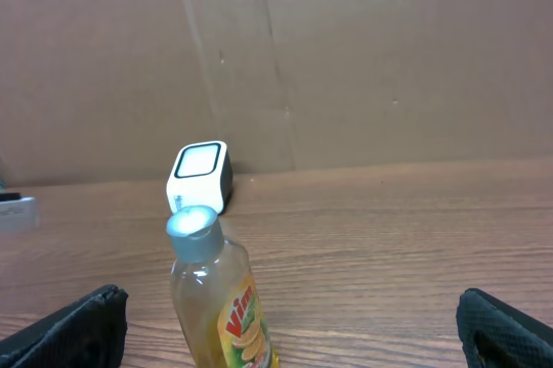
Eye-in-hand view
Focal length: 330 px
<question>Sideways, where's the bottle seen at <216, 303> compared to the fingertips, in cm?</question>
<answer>Around 5.1 centimeters left.</answer>
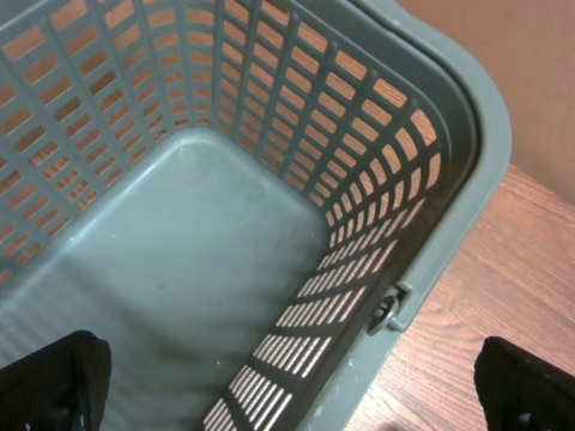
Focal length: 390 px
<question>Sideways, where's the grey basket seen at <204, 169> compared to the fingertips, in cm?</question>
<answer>Around 10.1 centimeters left.</answer>
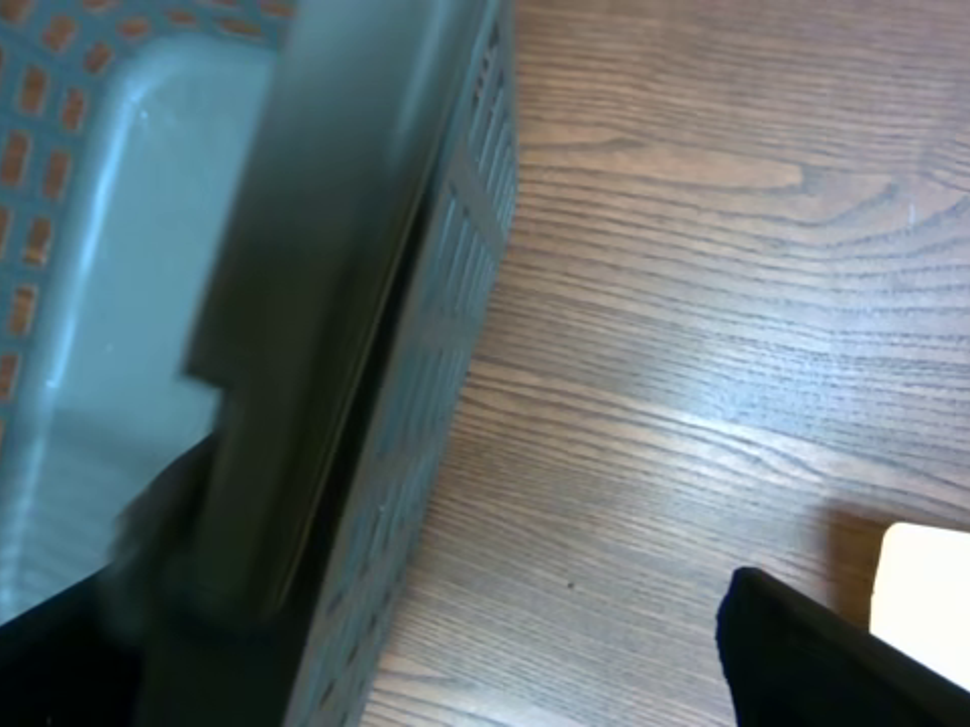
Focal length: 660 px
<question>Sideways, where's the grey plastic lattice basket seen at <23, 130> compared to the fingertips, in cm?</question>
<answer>Around 20.0 centimeters left.</answer>
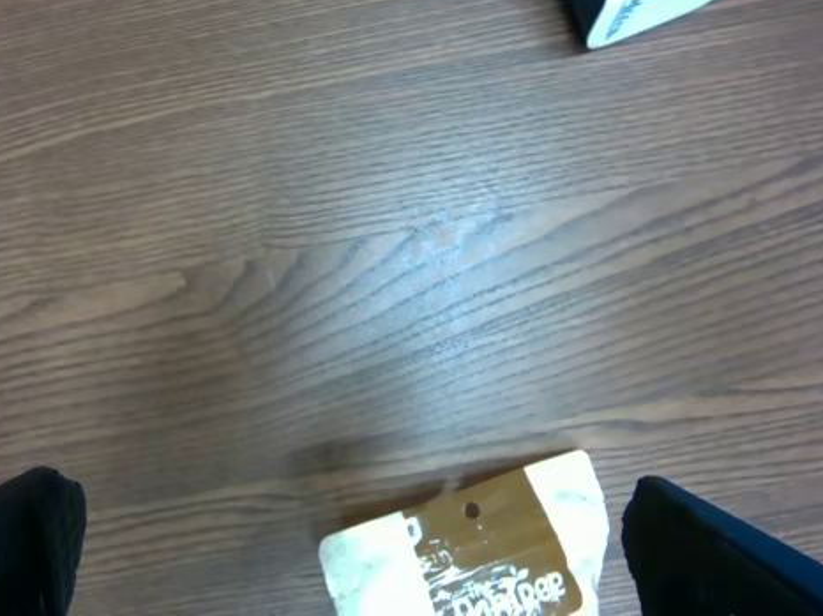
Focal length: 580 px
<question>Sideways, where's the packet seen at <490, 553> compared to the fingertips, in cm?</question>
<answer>Around 6.8 centimeters right.</answer>
